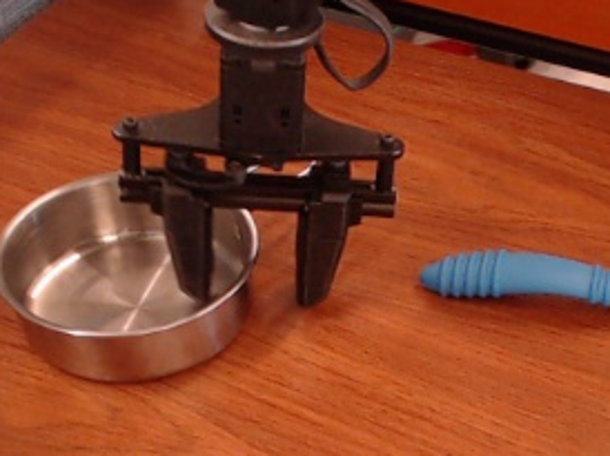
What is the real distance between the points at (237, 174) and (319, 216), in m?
0.035
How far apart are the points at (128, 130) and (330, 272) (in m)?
0.090
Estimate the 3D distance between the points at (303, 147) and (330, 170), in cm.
1.5
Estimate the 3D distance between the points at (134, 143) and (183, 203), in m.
0.027
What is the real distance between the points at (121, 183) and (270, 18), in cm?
8.8
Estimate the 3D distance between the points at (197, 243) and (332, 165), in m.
0.057
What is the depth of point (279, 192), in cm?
49.3
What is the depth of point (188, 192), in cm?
48.1
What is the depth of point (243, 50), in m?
0.439
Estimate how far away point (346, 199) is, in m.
0.487
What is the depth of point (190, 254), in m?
0.499
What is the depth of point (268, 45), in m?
0.438
